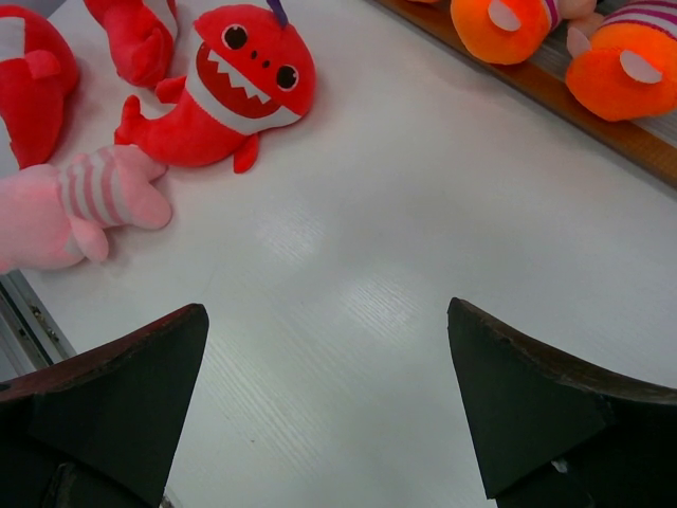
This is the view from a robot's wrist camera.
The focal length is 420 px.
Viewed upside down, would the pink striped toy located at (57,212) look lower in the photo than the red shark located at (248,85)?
no
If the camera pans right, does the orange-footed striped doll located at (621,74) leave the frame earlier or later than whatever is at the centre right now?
later
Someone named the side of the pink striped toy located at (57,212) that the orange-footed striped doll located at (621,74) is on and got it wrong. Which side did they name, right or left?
left
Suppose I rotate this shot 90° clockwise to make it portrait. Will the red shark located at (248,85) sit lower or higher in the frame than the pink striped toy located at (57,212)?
lower
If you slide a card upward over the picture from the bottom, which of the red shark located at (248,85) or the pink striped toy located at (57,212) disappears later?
the red shark
